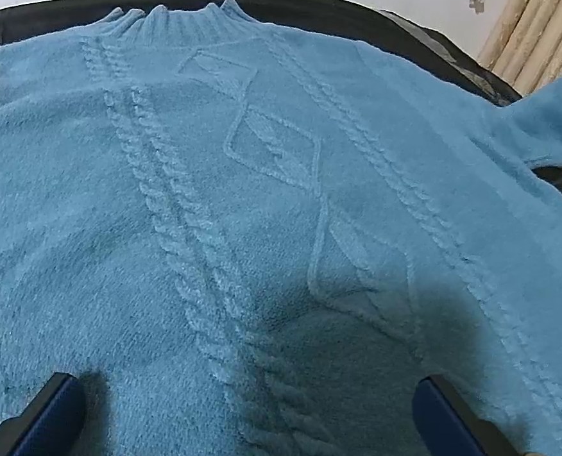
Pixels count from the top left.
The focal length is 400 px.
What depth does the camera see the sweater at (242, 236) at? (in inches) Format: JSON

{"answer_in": 6.2}

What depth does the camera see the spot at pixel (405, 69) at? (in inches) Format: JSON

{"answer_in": 13.5}

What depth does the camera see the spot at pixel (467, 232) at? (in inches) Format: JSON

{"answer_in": 8.2}

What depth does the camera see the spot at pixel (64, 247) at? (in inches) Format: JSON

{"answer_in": 5.1}

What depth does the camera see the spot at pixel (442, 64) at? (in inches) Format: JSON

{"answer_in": 18.3}

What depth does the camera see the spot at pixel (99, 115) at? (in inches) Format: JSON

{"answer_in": 7.3}

